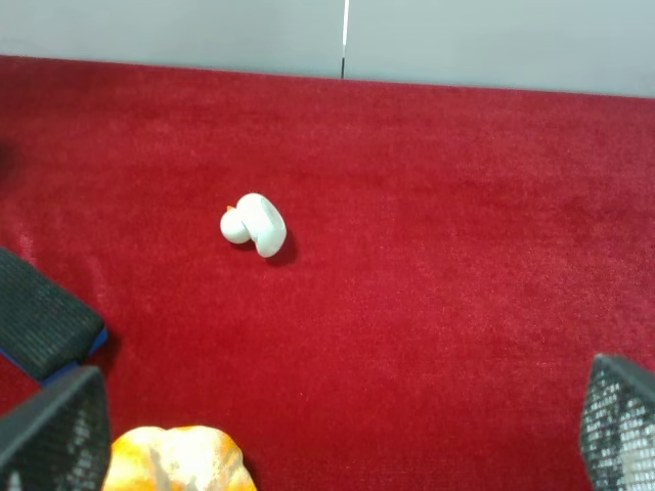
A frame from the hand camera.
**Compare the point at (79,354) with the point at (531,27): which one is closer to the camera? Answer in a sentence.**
Looking at the point at (79,354) and the point at (531,27), the camera sits closer to the point at (79,354).

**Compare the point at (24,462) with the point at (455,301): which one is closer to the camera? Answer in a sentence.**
Looking at the point at (24,462) and the point at (455,301), the camera sits closer to the point at (24,462).

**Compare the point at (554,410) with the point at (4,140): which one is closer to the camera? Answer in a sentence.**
Looking at the point at (554,410) and the point at (4,140), the camera sits closer to the point at (554,410).

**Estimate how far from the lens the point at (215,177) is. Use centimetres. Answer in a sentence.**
The point at (215,177) appears at a camera distance of 55.2 centimeters.

